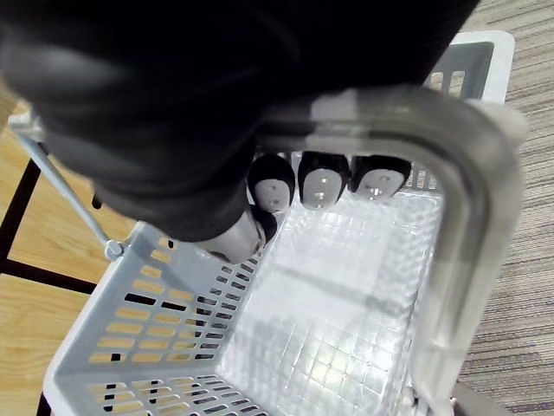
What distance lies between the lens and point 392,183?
3.80 inches

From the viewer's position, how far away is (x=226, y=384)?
336 mm

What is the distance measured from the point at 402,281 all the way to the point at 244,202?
295mm

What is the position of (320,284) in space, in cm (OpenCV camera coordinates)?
(6.8, 9.0, 35.3)

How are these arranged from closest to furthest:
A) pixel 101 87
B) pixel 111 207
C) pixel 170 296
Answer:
1. pixel 101 87
2. pixel 111 207
3. pixel 170 296

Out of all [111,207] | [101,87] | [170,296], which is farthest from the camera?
[170,296]

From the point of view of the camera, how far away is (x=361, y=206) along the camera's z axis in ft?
1.217

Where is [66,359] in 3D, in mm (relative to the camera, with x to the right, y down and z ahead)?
(-183, 127, 233)

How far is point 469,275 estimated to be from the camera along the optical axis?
0.067 metres

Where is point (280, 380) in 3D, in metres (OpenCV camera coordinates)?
(0.014, 0.202, 0.327)

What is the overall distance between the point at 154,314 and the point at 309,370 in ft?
0.633

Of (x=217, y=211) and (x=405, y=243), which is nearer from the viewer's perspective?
(x=217, y=211)

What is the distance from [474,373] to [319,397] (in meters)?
0.278

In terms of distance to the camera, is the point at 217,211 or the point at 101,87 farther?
the point at 217,211

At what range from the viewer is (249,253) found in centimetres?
11.2

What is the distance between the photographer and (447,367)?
0.291 ft

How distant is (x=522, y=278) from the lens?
16.74 inches

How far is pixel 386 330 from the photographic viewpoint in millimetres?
300

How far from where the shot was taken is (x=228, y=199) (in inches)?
2.94

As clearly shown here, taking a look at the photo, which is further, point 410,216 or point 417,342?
point 410,216

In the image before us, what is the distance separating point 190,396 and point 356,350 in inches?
7.62
